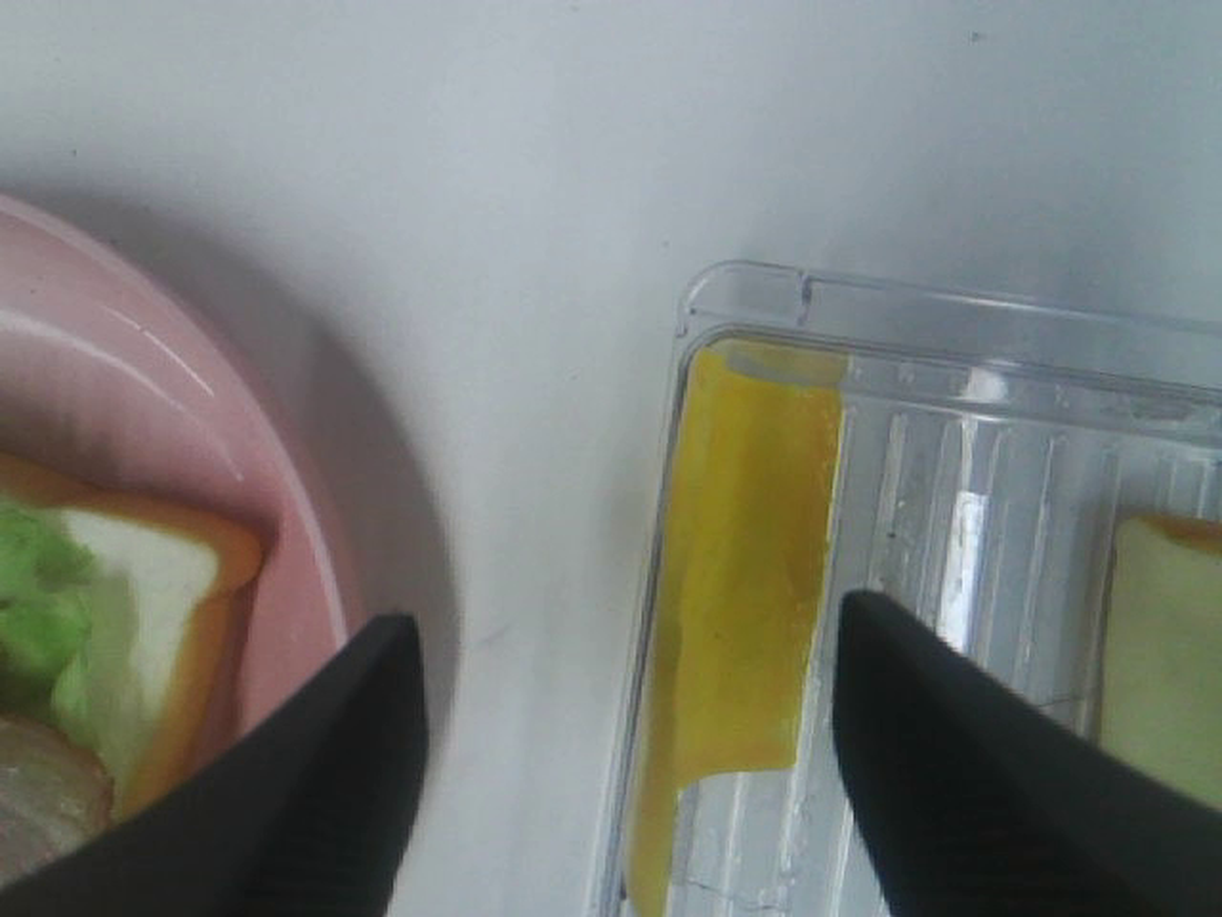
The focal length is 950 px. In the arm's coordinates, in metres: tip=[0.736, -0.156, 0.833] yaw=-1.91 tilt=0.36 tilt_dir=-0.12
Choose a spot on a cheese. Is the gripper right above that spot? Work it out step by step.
Cheese: pixel (736, 554)
Going straight down, the gripper lands at: (634, 565)
Error right in the picture ≈ 0.021 m
Error up in the picture ≈ 0.004 m
Picture right, in the arm's axes = (cos(yaw), sin(yaw)) = (cos(-1.91), sin(-1.91)) = (-0.333, -0.943)
Picture up, in the arm's axes = (-sin(yaw), cos(yaw)) = (0.943, -0.333)
Move = error right × picture right + error up × picture up = 0.021 × (-0.333, -0.943) + 0.004 × (0.943, -0.333) = (-0.003, -0.021) m
New position = tip + move = (0.736, -0.156) + (-0.003, -0.021) = (0.733, -0.177) m
Distance to move = √((-0.003)² + (-0.021)²) = 0.021 m
Lined up (within 0.02 m)? 0.021 ≥ 0.02, so no
